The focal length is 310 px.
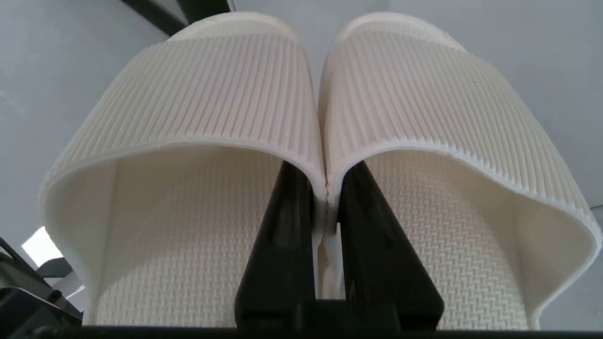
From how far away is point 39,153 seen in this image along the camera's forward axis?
770mm

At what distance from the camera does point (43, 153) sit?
30.29 inches

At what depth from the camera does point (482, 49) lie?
40.7cm

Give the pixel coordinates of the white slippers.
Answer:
(217, 104)
